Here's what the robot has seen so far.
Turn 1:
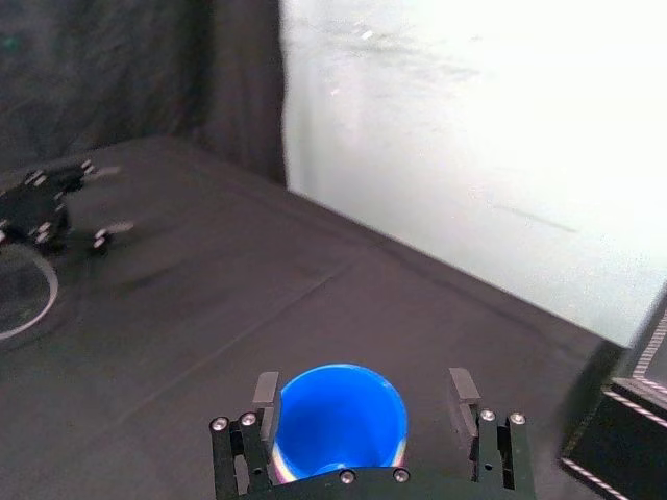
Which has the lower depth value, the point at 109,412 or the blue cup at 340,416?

Going with the blue cup at 340,416.

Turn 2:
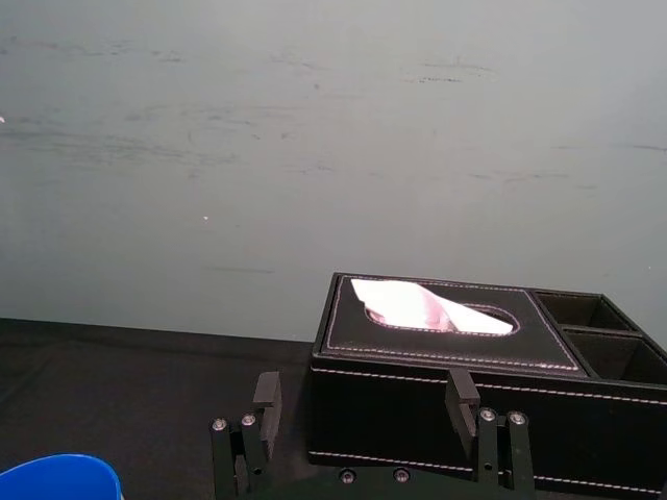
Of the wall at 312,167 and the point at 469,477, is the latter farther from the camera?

Nope

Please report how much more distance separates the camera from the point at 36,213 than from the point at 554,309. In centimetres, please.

Estimated 33.1 cm.

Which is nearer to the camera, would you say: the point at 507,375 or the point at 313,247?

Closer: the point at 507,375

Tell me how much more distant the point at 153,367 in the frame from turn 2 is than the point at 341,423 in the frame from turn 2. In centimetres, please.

Something like 10.9 cm.

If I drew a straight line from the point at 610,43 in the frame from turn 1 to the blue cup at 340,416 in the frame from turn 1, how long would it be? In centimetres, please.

Close to 53.3 cm.

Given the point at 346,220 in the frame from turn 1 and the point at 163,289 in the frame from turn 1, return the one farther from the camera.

The farther one is the point at 346,220 in the frame from turn 1.

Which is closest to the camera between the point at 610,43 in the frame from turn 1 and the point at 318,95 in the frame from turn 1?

The point at 610,43 in the frame from turn 1 is the nearer one.

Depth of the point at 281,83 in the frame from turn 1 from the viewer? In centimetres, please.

I'd say 83.1 cm.

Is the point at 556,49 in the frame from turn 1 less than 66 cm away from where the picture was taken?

Yep

